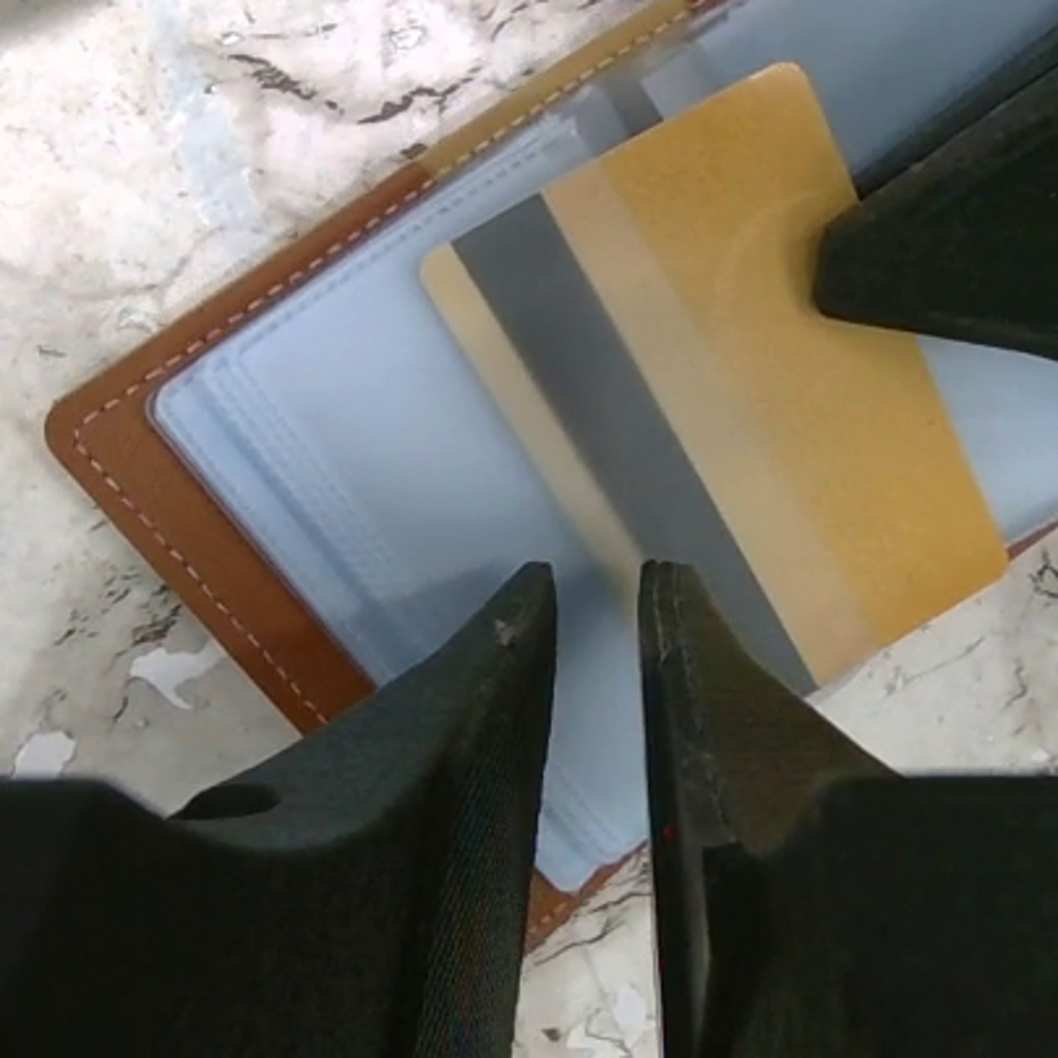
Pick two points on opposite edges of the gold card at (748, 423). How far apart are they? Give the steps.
Real size ≈ 8.1 cm
Opposite edges: (603, 159), (873, 651)
Apparent size = √((873 - 603)² + (651 - 159)²) = 561 px
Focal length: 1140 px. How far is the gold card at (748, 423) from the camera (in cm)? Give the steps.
Depth = focal length × real size / apparent size = 1140 × 8.1 / 561 = 16.5 cm
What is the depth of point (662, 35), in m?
0.15
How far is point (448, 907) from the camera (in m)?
0.07
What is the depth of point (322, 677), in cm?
15.0
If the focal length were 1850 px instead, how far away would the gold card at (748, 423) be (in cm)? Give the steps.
Depth = focal length × real size / apparent size = 1850 × 8.1 / 561 = 26.7 cm
